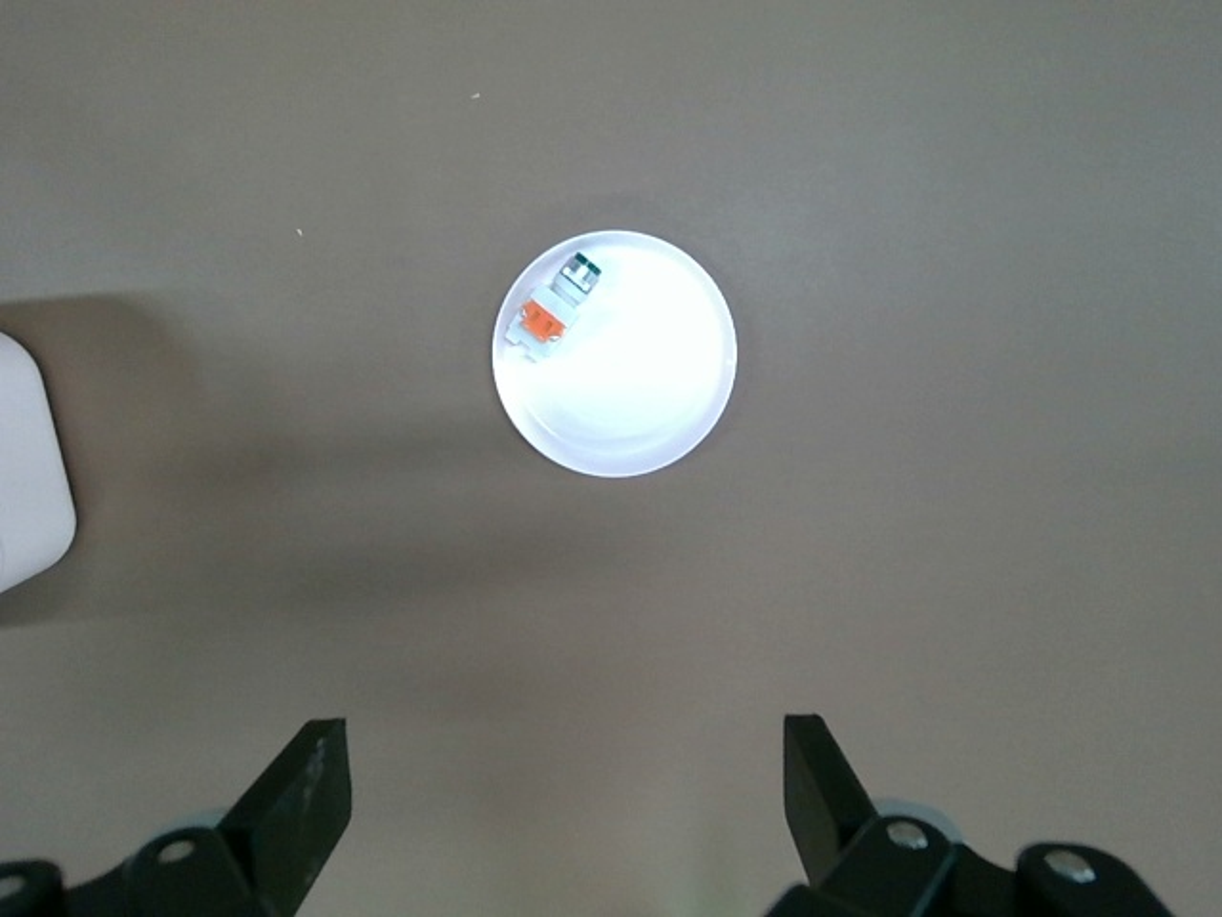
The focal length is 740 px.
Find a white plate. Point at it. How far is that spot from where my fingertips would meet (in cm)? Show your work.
Where the fingertips would meet: at (566, 730), depth: about 16.4 cm
White plate: at (634, 386), depth: about 57.7 cm
Forward = object depth - fingertip depth = 57.7 - 16.4 = 41.3 cm
Right of the fingertips: about 2.6 cm
Down from the fingertips: about -11.8 cm
Total distance = sqrt(forward^2 + right^2 + down^2) = sqrt(41.3^2 + 2.6^2 + (-11.8)^2) = 43.0 cm
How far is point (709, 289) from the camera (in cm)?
55.3
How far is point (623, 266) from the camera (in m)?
0.56
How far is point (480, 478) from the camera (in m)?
0.59
